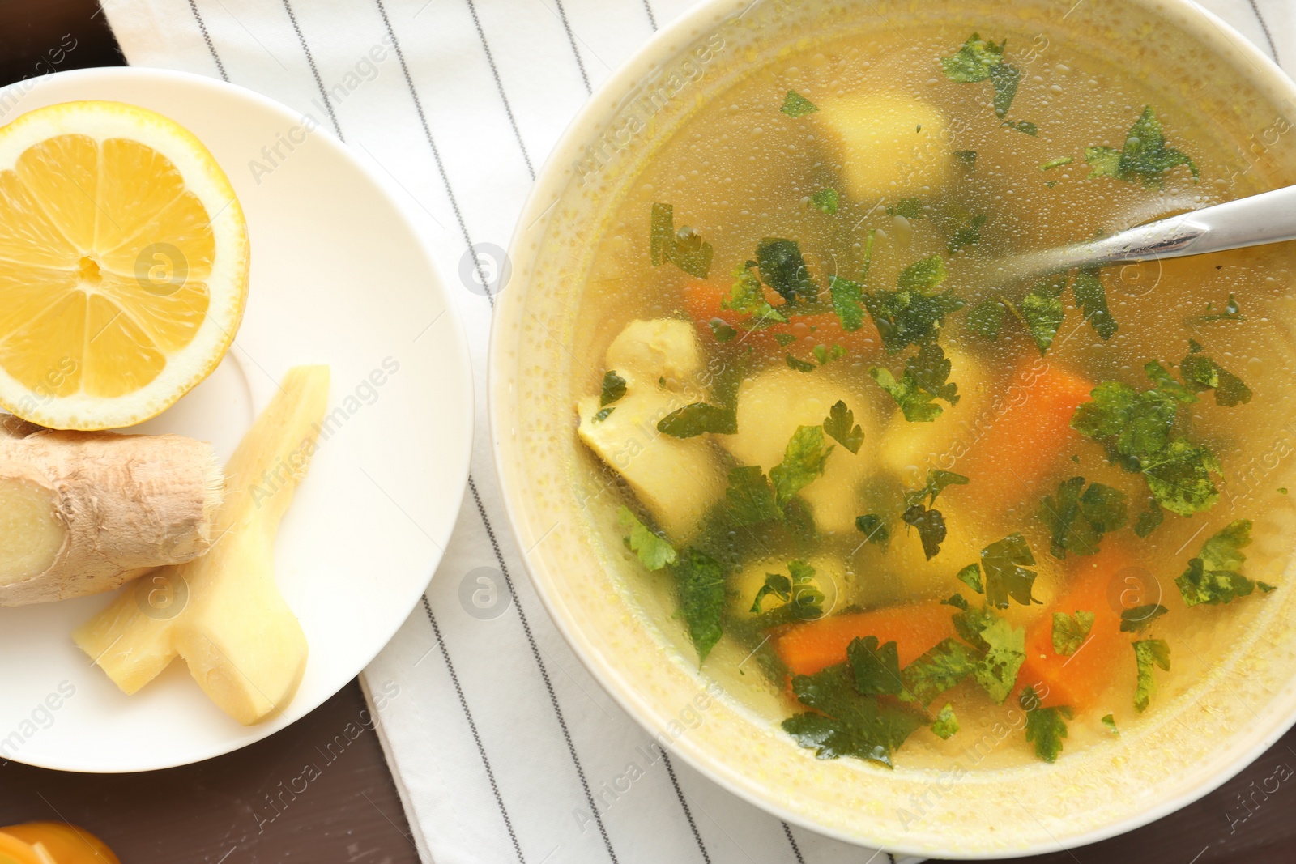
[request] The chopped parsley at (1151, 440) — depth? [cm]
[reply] 18.8 cm
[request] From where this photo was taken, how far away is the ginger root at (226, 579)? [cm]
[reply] 20.7 cm
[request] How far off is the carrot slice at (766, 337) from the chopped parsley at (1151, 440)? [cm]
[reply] 7.3 cm
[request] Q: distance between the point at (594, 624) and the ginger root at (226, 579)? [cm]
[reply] 7.8 cm
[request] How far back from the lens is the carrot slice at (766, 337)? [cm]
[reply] 18.8 cm
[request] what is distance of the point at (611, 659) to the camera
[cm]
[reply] 18.7 cm
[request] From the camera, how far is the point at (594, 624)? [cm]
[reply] 18.8 cm
